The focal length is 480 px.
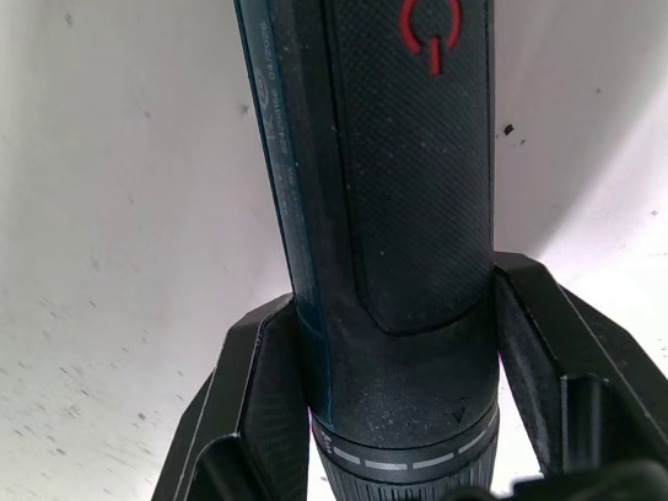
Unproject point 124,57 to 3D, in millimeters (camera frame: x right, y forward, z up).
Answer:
(-37, 85, 34)

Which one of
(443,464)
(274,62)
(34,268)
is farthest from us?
(34,268)

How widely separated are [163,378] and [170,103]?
70mm

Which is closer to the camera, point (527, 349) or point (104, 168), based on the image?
point (527, 349)

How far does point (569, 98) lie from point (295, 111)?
2.01 inches

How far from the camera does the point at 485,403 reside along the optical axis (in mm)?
85

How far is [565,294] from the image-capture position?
0.07m

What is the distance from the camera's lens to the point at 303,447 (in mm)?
84

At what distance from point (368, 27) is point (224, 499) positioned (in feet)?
0.20

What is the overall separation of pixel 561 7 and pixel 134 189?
84 millimetres

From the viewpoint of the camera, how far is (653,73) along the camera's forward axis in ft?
0.26

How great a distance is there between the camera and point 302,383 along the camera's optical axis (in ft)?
0.29

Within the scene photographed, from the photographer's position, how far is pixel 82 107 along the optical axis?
0.09 meters

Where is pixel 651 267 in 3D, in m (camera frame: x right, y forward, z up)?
(0.066, 0.097, -0.003)

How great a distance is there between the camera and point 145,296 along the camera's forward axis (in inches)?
4.38

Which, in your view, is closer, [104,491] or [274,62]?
[274,62]

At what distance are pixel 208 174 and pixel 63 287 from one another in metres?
0.05

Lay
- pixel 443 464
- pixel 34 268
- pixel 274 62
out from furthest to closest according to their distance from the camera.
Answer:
pixel 34 268 → pixel 443 464 → pixel 274 62

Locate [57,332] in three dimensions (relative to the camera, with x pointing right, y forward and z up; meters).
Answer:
(-0.070, 0.123, -0.021)

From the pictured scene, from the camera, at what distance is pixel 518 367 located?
0.247 feet

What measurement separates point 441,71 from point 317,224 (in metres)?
0.03

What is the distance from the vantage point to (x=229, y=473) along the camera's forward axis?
63 mm

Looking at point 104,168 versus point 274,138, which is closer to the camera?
point 274,138
